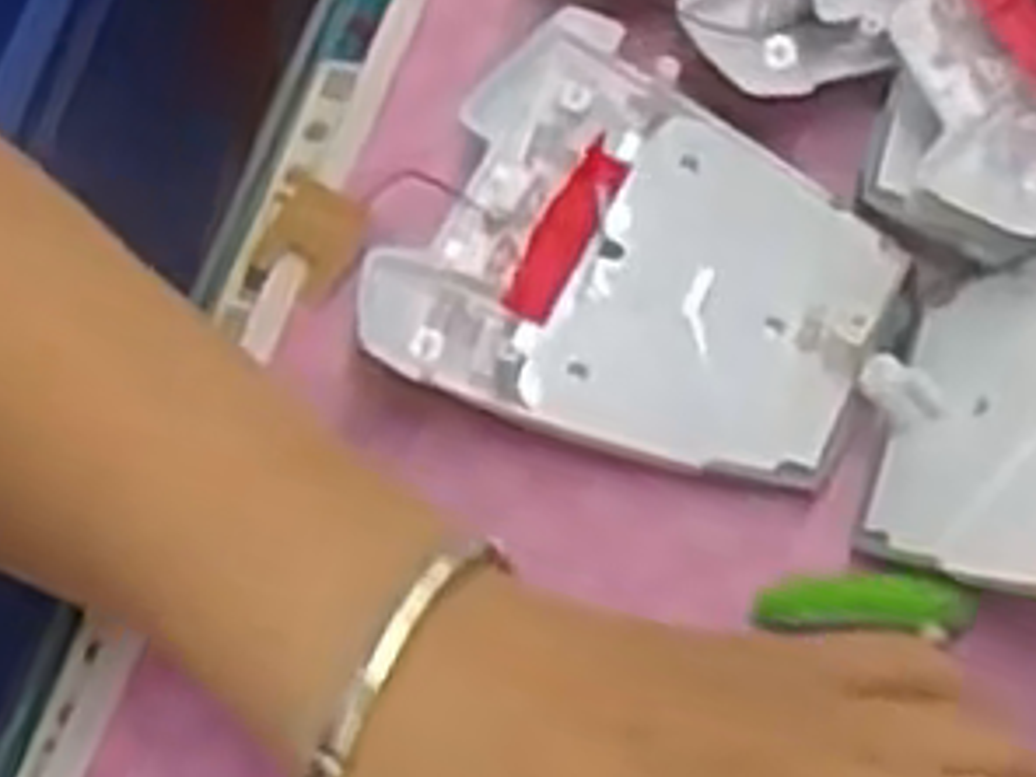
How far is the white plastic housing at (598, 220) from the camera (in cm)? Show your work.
Edge pixels: (371, 247), (832, 446)
Actual span: about 11.4 cm
Span in the image = sqrt((832 - 371)^2 + (446 - 247)^2) = 502 px
Focal length: about 2080 px
Depth = focal length * actual span / span in the image = 2080 * 11.4 / 502 = 47.2 cm
